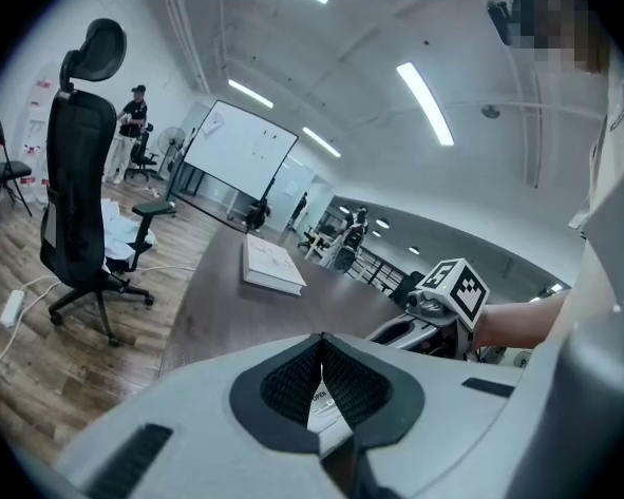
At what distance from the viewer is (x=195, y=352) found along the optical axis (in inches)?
6.10

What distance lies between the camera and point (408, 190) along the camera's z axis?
3.239 metres

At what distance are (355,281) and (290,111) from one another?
529.0cm

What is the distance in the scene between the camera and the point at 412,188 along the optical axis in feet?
10.352

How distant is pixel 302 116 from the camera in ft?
13.182

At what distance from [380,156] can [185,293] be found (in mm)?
5447

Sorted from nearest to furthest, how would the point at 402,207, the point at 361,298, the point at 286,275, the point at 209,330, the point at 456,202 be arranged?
the point at 209,330, the point at 286,275, the point at 361,298, the point at 456,202, the point at 402,207

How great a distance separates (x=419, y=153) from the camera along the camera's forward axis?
120.96 inches

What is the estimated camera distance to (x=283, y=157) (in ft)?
5.635

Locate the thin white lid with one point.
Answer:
(324, 409)

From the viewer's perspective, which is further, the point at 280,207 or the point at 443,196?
the point at 280,207

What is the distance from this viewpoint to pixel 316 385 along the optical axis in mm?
86

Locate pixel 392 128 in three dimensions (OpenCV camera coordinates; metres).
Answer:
(1.799, -2.795, 2.921)

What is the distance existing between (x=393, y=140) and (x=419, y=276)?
131.61 inches

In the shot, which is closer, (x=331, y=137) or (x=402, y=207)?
(x=402, y=207)

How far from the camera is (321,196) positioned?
5254 millimetres

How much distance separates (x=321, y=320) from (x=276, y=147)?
1.936 metres

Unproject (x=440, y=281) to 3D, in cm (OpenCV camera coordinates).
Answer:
(16.7, 4.0, 17.1)
